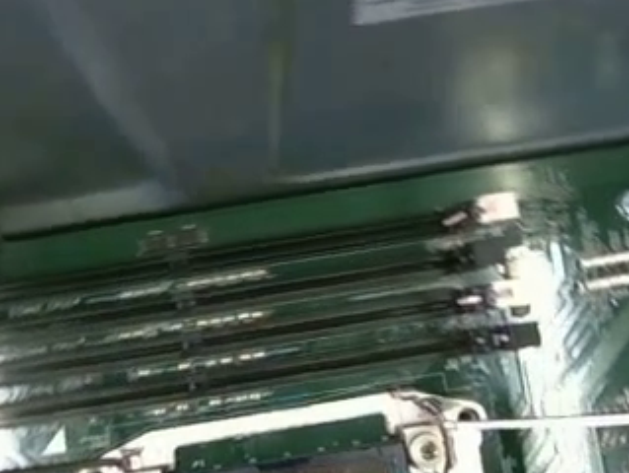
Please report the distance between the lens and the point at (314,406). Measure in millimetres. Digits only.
194
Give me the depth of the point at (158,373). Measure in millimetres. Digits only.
192
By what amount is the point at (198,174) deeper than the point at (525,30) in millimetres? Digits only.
54
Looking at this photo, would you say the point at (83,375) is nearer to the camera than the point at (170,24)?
no
